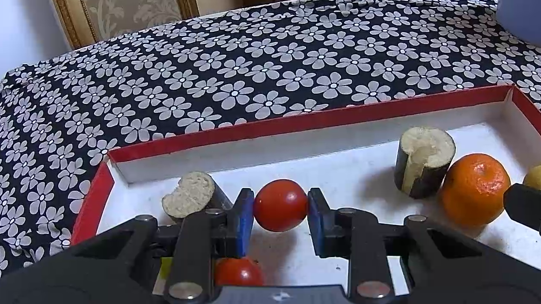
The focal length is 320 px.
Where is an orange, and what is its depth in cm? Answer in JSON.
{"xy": [477, 181], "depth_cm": 15.1}
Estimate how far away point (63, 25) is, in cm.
66.3
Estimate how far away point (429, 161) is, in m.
0.165
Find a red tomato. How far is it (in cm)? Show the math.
Location: (279, 210)
Edges: (280, 179), (280, 231)
Span in pixels = 231 - 179 = 52 px
Real span: about 2.5 cm
Depth = focal length * real span / span in pixels = 320 * 2.5 / 52 = 15.4 cm
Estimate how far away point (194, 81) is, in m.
0.339
